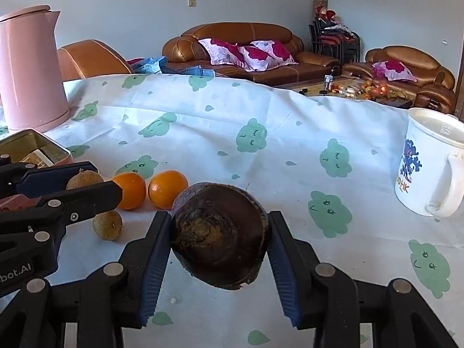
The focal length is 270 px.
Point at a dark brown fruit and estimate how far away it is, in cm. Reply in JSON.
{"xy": [219, 239], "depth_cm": 10.1}
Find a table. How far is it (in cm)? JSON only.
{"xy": [300, 127], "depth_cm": 36.3}
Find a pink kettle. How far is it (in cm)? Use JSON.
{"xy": [25, 70], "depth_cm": 36.7}
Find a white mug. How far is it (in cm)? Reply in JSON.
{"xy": [431, 169], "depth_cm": 20.3}
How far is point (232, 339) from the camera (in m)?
0.135
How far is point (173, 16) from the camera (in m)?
2.655
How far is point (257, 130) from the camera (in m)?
0.386
